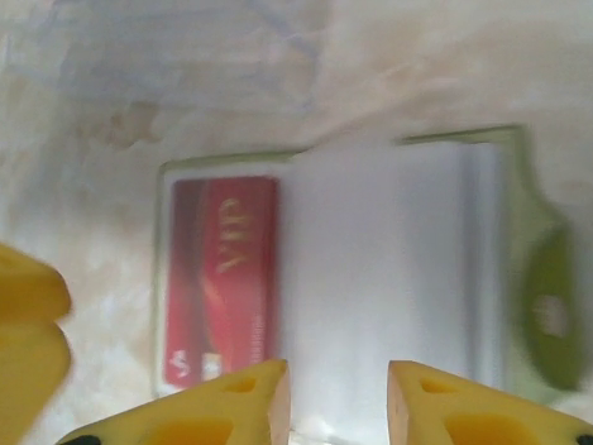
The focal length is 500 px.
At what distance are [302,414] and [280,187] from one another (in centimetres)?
8.3

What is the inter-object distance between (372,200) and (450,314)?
0.151ft

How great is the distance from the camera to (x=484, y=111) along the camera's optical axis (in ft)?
0.505

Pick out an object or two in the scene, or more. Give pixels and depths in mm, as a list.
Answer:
- red credit card [224, 269]: 198 mm

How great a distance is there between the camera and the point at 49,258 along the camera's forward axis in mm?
307

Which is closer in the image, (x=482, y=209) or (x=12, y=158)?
(x=482, y=209)

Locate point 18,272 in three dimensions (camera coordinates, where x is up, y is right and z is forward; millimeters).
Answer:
(-12, -69, 131)

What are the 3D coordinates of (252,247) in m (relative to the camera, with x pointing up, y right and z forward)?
(-0.009, -0.016, 0.191)

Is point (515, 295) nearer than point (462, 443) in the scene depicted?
No

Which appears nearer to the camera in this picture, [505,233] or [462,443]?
[462,443]

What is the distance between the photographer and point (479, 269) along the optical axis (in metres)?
0.152

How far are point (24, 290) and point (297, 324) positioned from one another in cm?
8.7

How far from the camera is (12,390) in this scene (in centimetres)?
11.0

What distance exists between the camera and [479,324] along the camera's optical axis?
0.495ft

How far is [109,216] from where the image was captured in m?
0.274

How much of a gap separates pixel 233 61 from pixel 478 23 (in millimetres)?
112

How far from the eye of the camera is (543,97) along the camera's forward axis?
5.64 inches

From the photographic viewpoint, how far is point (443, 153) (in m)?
0.160
